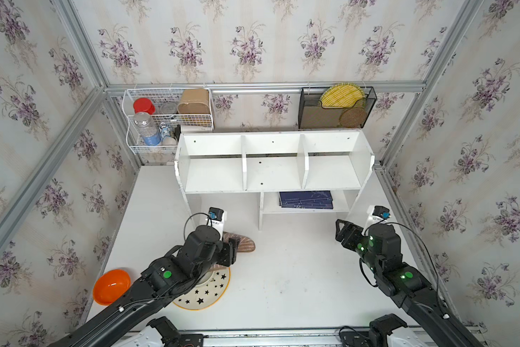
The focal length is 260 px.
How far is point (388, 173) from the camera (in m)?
1.267
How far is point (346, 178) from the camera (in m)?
0.846
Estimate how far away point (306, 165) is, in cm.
74.9
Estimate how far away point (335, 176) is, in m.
0.850
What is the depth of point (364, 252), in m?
0.665
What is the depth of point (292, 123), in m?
1.125
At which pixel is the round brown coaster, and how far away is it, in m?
(353, 117), 0.989 m
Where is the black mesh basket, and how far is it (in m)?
(313, 115), 0.974 m
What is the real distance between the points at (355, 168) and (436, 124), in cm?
39.1
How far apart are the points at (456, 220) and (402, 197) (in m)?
0.289
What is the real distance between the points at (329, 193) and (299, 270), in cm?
29.6
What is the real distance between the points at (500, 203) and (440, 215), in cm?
22.1
